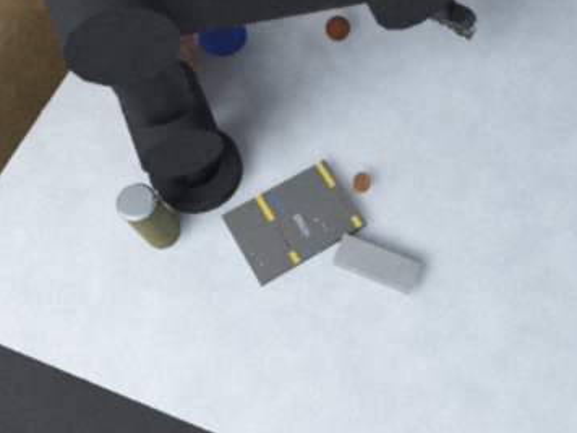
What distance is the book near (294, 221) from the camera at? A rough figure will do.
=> Around 91 centimeters.
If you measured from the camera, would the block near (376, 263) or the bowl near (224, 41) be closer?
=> That's the block.
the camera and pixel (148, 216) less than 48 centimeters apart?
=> no
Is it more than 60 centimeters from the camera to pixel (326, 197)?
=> yes
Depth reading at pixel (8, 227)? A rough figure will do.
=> Roughly 96 centimeters from the viewpoint.
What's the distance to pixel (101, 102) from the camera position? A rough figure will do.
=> Estimated at 102 centimeters.
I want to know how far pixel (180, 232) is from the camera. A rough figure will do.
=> Around 93 centimeters.
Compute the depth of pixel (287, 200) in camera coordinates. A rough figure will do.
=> That's 92 centimeters.
